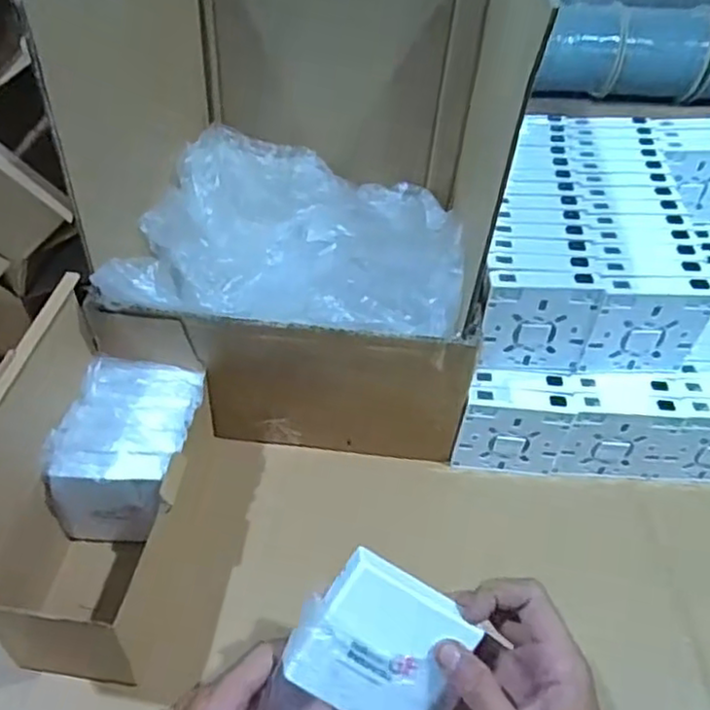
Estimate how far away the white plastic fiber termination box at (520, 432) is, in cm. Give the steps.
Edge pixels: (461, 423), (563, 448)
Actual size ≈ 8.9 cm
Apparent size = √((563 − 461)² + (448 − 423)²) = 105 px
Focal length ≈ 670 px
Depth = focal length × actual size ÷ apparent size = 670 × 8.9 ÷ 105 = 56.8 cm
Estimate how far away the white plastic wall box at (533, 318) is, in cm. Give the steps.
Edge pixels: (481, 320), (596, 320)
Actual size ≈ 9.3 cm
Apparent size = 596 − 481 = 115 px
Depth = focal length × actual size ÷ apparent size = 670 × 9.3 ÷ 115 = 54.2 cm
